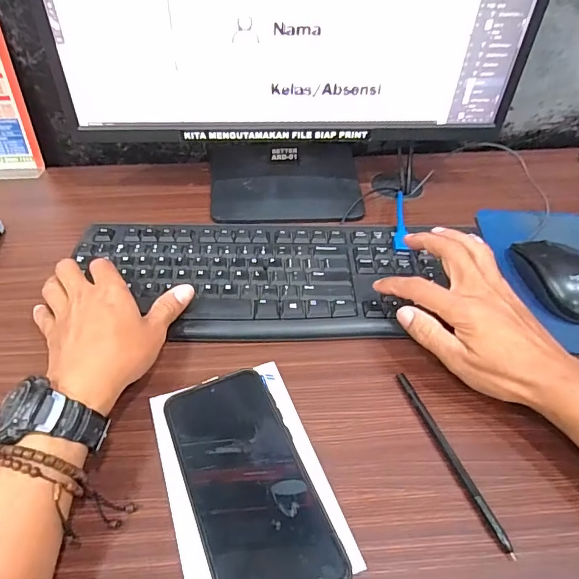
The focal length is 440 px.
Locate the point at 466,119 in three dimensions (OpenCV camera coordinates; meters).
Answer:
(0.204, -0.197, 0.521)

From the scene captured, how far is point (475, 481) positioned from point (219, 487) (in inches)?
7.08

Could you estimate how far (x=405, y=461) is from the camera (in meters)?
0.334

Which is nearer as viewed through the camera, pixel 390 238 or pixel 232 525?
pixel 232 525

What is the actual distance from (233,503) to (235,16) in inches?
17.16

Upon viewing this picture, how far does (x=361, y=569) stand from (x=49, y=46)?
21.06 inches

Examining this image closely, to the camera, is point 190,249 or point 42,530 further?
point 190,249

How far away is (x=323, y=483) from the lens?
0.314 meters

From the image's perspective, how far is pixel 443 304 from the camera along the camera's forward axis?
0.355 metres

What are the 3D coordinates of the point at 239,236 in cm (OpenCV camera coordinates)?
(-5.5, -5.8, 47.8)

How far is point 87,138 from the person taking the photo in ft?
1.668

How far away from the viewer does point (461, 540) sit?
0.981ft

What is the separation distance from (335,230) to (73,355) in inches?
11.69

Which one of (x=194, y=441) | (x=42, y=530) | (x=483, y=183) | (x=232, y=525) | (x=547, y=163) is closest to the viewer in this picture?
(x=42, y=530)

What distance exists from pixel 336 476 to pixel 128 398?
175 millimetres

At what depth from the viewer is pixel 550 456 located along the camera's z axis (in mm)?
342

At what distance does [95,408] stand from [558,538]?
0.313m

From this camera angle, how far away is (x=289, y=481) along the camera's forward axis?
30.4 centimetres

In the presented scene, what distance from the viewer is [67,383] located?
280mm

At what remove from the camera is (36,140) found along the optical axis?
58.7 centimetres

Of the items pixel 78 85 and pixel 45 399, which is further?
pixel 78 85

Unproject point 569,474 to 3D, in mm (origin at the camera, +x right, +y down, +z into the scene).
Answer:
(200, 132, 332)

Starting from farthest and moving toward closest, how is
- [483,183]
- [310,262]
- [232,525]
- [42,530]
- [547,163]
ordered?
[547,163] > [483,183] > [310,262] > [232,525] > [42,530]
